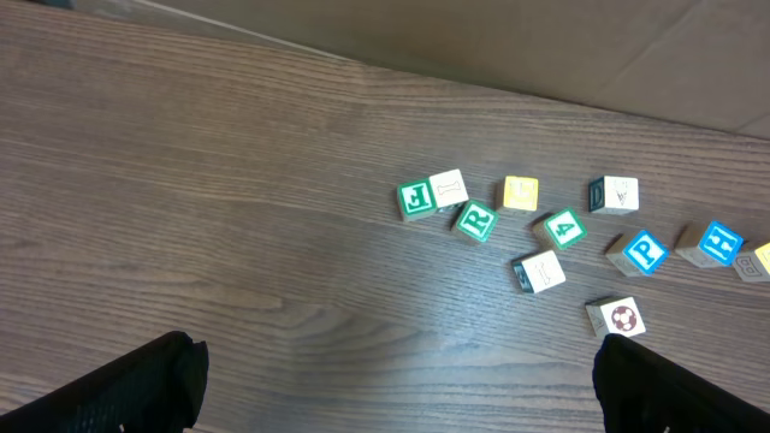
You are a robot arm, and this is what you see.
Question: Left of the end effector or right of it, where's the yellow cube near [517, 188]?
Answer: Right, as far as I can tell.

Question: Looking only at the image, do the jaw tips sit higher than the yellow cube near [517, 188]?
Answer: No.

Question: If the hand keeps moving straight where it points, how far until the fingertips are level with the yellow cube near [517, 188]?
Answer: Around 261 mm to go.

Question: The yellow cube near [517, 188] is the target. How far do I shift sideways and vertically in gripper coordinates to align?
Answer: Move the gripper 120 mm to the right and 61 mm down.

